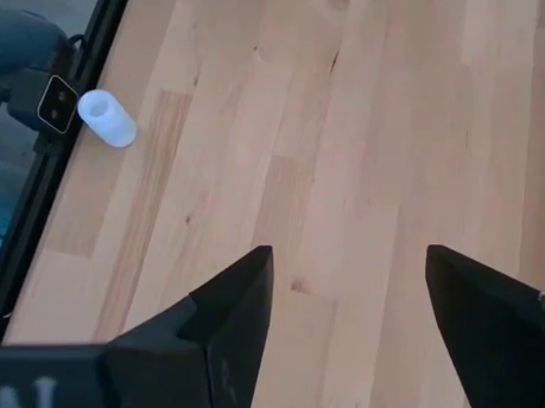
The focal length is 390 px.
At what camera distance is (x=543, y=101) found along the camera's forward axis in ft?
1.396

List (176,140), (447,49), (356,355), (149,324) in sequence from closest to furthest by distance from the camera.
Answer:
(149,324)
(356,355)
(176,140)
(447,49)

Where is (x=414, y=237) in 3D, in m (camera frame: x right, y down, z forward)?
(0.148, 0.035, 0.389)

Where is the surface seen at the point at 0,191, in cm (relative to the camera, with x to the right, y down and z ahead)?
(-45.2, -2.1, 69.3)

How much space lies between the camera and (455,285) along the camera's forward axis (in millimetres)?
85

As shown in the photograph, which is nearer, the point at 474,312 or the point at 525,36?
the point at 474,312

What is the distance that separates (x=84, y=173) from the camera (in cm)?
39.4

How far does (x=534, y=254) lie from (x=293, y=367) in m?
0.282

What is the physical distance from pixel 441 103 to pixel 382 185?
4.85 inches

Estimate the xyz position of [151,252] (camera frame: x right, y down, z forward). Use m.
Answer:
(-0.113, 0.045, 0.380)

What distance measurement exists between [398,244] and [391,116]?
5.58 inches

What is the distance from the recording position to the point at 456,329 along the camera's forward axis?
8.5 centimetres

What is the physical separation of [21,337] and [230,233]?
0.201 m

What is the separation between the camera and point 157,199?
390 millimetres

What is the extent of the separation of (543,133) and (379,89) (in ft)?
0.664

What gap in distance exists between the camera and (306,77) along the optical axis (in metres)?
0.420

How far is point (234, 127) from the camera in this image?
406mm

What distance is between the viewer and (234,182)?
0.395 meters

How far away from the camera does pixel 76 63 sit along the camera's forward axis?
407 millimetres

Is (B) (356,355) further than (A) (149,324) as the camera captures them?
Yes

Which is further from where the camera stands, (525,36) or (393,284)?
(525,36)

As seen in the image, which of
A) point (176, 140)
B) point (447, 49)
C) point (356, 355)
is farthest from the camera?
point (447, 49)

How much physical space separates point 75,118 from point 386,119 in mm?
316
